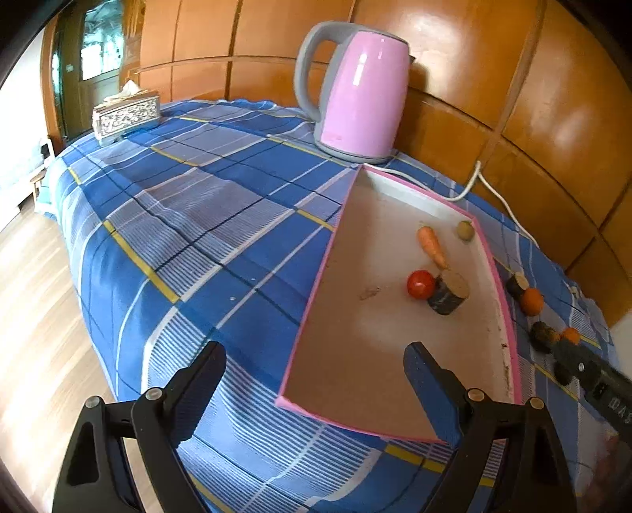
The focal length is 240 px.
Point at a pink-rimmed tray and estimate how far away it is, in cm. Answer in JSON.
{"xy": [356, 379], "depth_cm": 14.7}
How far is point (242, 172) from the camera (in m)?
0.296
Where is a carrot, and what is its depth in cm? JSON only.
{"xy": [433, 247], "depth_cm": 23.7}
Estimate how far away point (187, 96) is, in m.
0.662
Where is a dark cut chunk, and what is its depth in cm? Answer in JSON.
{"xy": [448, 292], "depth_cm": 18.0}
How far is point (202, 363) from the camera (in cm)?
8.6
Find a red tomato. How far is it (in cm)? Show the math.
Pixel: (421, 284)
Opposite edges: (421, 269), (421, 300)
Span in the image = 300 - 269 = 31 px
Real span ≈ 2.6 cm
Distance from the camera = focal length · real span / span in the image = 240 · 2.6 / 31 = 20.1 cm
